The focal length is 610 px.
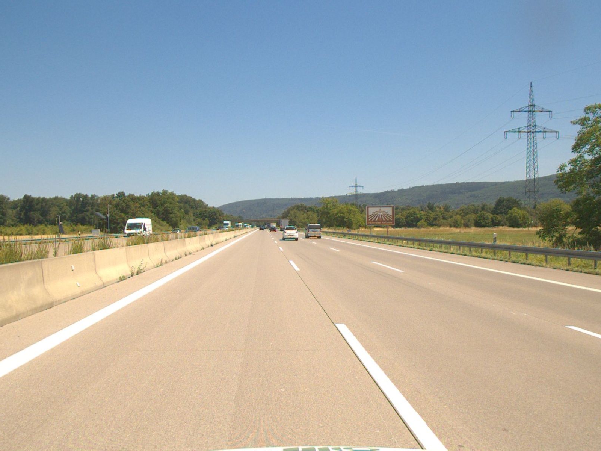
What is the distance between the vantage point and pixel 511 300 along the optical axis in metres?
13.3

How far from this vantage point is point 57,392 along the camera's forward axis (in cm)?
560

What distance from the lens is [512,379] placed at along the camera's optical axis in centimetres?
624

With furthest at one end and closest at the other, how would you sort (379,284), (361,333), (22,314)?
(379,284), (22,314), (361,333)

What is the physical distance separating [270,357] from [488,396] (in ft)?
8.51

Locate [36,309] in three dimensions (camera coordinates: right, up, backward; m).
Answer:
(-4.50, -1.36, -10.36)

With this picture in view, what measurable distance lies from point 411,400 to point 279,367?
69.5 inches

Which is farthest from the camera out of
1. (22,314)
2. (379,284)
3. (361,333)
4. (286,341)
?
(379,284)

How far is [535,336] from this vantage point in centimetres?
881

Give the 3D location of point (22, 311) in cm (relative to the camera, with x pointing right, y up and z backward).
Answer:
(-450, -132, -981)

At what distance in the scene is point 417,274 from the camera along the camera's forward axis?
20458 millimetres

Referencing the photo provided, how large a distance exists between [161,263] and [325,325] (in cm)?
1455

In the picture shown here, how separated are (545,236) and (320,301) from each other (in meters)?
34.6

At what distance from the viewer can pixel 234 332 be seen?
8.85 metres

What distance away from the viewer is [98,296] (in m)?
13.1

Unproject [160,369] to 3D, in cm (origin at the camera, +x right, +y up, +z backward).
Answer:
(-150, -147, -649)

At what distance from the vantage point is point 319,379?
6.16 m

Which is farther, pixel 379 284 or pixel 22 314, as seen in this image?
pixel 379 284

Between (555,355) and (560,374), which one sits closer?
(560,374)

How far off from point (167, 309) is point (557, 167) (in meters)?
33.3

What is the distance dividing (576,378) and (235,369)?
3566mm

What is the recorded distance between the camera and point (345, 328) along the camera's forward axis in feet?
30.7
